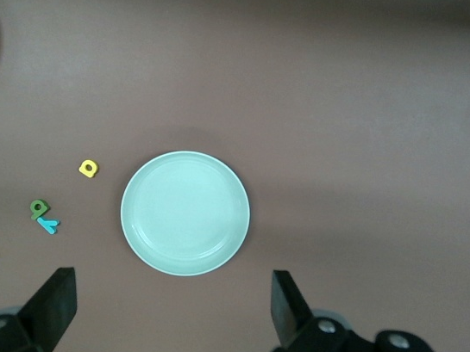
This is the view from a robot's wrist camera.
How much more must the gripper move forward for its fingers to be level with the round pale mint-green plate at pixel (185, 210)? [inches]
14.5
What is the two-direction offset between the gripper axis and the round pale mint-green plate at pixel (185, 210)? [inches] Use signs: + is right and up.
-0.3, -2.8
